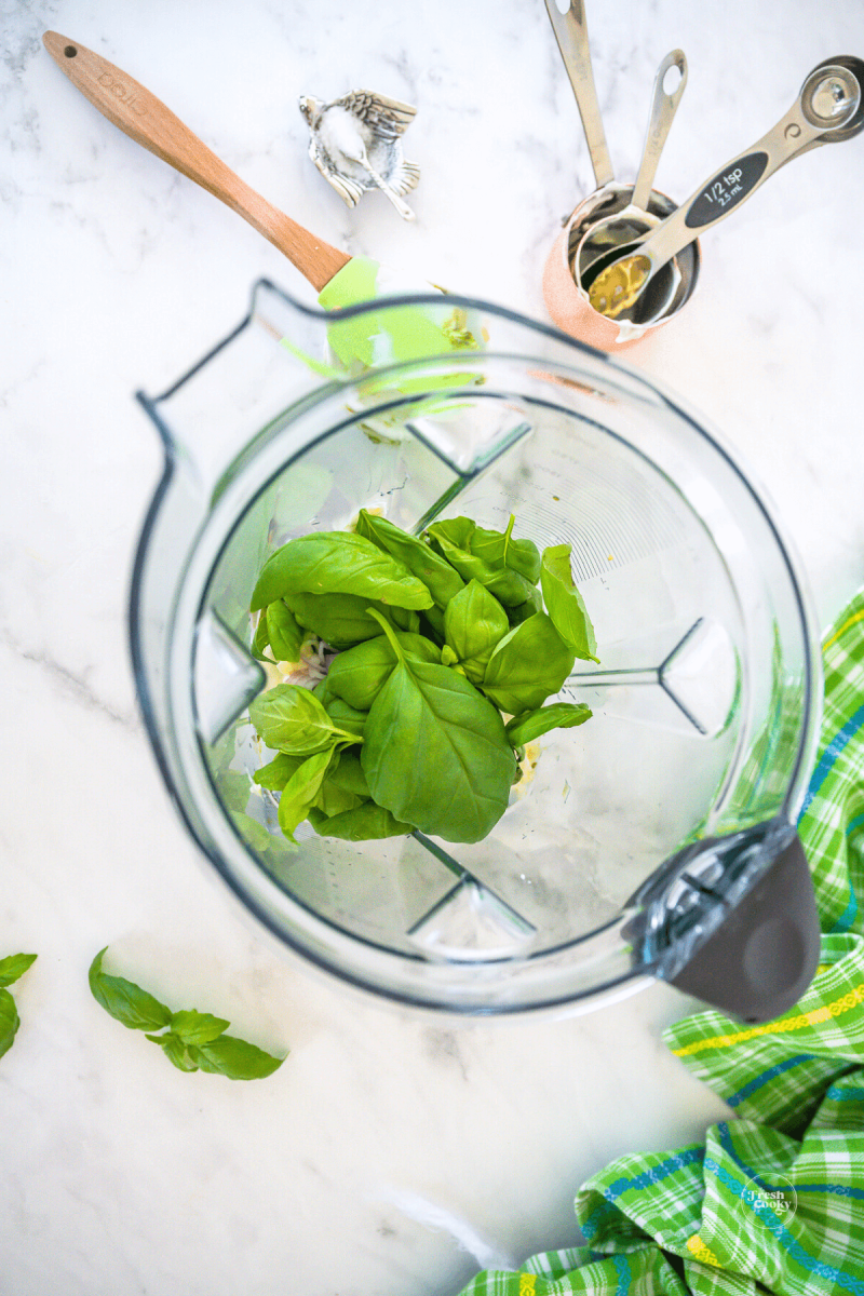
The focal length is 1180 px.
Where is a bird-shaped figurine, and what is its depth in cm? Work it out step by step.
Pixel: (362, 145)
Endpoints: (311, 95), (414, 218)
Size in the image = √((414 − 311)² + (218 − 95)²) = 160 px
Physical size ≈ 7.1 cm
Distance from the camera = focal length × physical size ÷ size in the image = 1180 × 7.1 ÷ 160 = 52.4 cm
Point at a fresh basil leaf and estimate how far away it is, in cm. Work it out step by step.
Pixel: (435, 752)
Endpoints: (387, 628), (474, 840)
Size in the image = √((474 − 387)² + (840 − 628)²) = 229 px
Physical size ≈ 7.6 cm
Distance from the camera = focal length × physical size ÷ size in the image = 1180 × 7.6 ÷ 229 = 39.2 cm
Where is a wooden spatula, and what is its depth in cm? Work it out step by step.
Pixel: (189, 156)
Endpoints: (44, 34), (337, 272)
Size in the image = √((337 − 44)² + (272 − 34)²) = 377 px
Physical size ≈ 16.3 cm
Distance from the camera = focal length × physical size ÷ size in the image = 1180 × 16.3 ÷ 377 = 51.0 cm
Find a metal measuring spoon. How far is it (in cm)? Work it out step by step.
Pixel: (658, 125)
Endpoints: (640, 208), (677, 50)
Size in the image = √((677 − 640)² + (208 − 50)²) = 162 px
Physical size ≈ 6.6 cm
Distance from the camera = focal length × physical size ÷ size in the image = 1180 × 6.6 ÷ 162 = 48.1 cm
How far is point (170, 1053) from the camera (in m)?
0.53
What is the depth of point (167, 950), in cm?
54.4
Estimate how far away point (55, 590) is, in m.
0.54
